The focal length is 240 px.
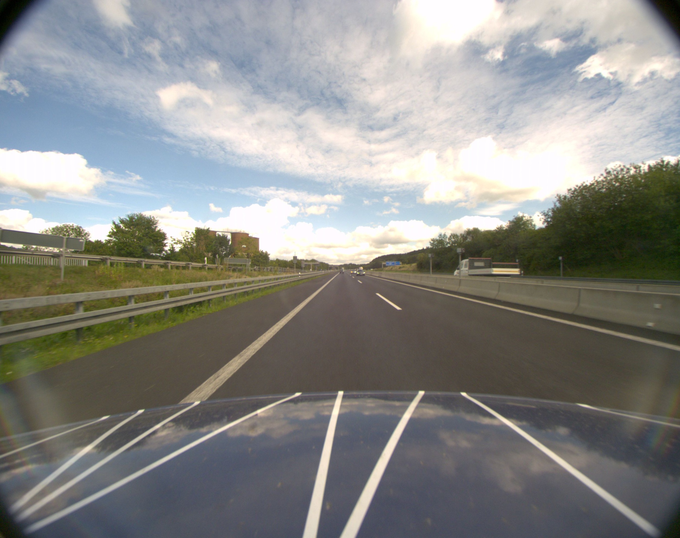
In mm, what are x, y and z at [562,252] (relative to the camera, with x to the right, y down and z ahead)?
(27226, -2345, 29354)

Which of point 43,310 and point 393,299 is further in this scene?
point 393,299

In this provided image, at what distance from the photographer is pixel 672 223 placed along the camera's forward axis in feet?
65.5

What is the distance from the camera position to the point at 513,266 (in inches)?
733

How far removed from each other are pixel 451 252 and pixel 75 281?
64.7m

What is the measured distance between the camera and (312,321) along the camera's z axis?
7.63 meters

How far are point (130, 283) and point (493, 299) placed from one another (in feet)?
57.0

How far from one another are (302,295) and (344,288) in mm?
5446

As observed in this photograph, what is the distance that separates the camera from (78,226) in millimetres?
51794

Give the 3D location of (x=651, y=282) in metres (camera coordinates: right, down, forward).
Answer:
(22.30, 0.73, 17.18)

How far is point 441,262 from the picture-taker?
212 feet

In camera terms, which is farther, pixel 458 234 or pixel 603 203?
pixel 458 234

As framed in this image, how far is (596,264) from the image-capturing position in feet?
84.4

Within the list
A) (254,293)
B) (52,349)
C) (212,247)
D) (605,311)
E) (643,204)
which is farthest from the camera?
(212,247)

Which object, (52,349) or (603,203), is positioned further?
(603,203)

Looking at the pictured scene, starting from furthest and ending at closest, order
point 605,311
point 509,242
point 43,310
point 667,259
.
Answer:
point 509,242 > point 667,259 > point 605,311 > point 43,310

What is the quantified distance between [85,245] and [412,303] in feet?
47.6

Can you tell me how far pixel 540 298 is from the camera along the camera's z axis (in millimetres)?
8246

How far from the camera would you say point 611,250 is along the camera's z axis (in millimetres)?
24779

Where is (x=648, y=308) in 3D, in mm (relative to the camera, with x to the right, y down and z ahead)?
(6825, 813, 5305)

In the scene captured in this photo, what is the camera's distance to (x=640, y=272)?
21150 mm

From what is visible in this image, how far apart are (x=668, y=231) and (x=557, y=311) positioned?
86.1ft

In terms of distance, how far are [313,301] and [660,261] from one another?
30602 mm
